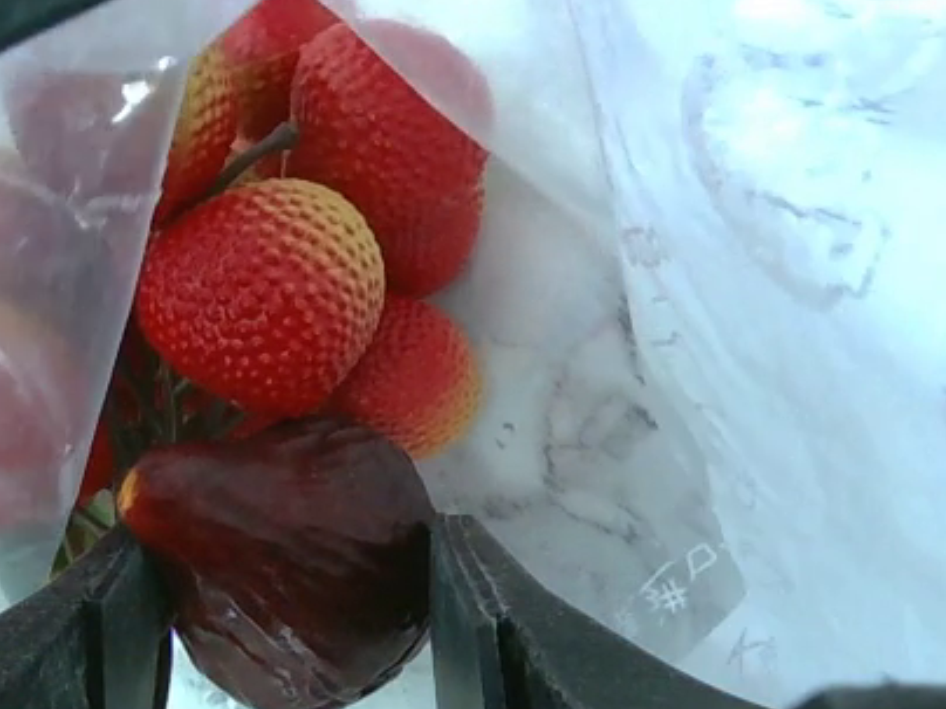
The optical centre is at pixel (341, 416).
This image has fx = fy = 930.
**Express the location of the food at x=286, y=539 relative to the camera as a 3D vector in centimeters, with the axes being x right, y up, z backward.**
(-0.8, -1.8, -13.2)

